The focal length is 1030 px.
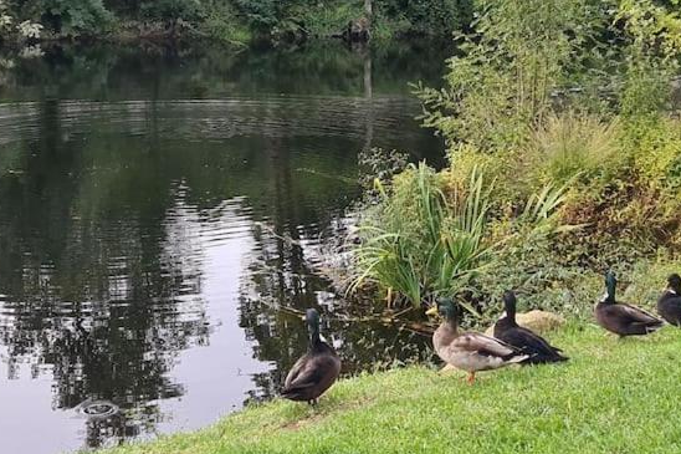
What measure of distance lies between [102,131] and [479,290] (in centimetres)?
1404

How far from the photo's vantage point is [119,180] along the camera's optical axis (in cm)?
1918

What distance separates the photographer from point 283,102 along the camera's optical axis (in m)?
28.1

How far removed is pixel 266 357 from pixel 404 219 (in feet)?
8.43

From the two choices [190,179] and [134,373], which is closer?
[134,373]

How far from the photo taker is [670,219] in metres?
12.8

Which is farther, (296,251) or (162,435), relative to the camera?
(296,251)

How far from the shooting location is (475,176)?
13.7 m

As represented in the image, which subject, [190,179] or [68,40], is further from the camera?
[68,40]

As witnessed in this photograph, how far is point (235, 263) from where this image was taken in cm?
1439

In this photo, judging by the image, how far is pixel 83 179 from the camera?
19.3 m

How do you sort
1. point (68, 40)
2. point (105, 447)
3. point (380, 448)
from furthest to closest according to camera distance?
point (68, 40)
point (105, 447)
point (380, 448)

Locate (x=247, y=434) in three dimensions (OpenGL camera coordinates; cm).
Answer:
(-65, -145, -726)

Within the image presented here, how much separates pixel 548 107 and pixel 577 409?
928cm

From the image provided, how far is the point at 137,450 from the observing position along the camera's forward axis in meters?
7.58

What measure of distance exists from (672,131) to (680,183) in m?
1.30

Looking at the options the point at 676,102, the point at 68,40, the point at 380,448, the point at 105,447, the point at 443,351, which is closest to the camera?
the point at 380,448

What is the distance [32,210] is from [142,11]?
24.9 metres

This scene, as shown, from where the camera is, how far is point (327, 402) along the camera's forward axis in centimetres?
775

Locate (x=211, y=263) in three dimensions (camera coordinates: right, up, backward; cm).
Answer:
(-179, -50, -1440)

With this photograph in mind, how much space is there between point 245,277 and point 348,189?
5.06 metres

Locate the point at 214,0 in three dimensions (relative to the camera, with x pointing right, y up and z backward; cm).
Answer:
(-506, 910, -4134)

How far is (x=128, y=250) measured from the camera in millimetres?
14933
